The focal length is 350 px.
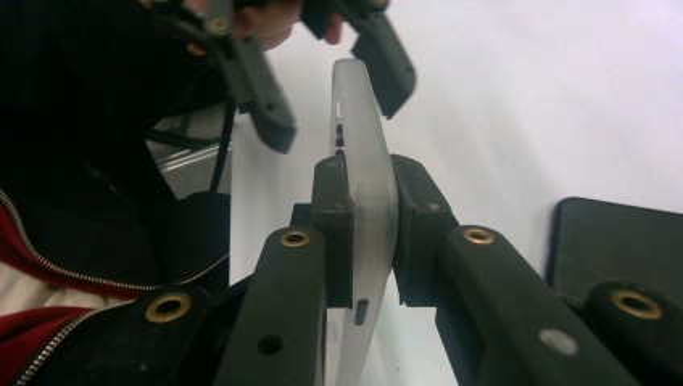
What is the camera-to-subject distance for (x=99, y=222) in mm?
304

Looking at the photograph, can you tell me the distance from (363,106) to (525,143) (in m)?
0.214

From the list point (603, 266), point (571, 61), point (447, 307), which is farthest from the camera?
point (571, 61)

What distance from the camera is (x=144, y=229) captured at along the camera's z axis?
360 mm

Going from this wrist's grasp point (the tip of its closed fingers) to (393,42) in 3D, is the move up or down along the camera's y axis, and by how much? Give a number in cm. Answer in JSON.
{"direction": "up", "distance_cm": 7.2}

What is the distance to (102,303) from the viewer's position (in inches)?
10.61

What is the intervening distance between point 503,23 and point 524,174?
20.4 centimetres

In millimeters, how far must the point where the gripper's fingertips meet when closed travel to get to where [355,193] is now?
28

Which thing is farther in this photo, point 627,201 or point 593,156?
point 593,156

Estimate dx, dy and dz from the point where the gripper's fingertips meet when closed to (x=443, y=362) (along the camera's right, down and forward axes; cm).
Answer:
(5.2, 9.2, 9.4)

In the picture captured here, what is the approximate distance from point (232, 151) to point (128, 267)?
14.8 cm

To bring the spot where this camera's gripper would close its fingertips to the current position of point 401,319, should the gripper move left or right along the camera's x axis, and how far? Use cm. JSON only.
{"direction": "right", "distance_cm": 3.1}

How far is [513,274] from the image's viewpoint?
0.063 metres

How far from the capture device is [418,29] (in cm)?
40.7

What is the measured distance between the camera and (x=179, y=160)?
1380 mm

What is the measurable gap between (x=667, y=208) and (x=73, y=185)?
45.1 centimetres

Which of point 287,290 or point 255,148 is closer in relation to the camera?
point 287,290

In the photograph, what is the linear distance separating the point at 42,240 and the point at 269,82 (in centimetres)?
23.8

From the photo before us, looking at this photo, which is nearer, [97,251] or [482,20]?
[97,251]

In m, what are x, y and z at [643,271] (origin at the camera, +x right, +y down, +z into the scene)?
(0.171, 0.044, 0.196)

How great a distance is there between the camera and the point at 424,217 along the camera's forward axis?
7.8cm

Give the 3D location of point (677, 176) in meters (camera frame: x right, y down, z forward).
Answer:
(0.223, -0.012, 0.229)

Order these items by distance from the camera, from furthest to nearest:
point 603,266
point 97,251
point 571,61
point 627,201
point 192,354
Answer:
point 571,61 → point 97,251 → point 627,201 → point 603,266 → point 192,354

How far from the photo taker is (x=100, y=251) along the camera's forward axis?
28.3 centimetres

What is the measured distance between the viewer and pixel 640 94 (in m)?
0.273

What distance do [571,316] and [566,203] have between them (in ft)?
0.695

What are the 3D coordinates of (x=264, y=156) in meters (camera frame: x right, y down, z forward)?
(-0.075, -0.037, 0.352)
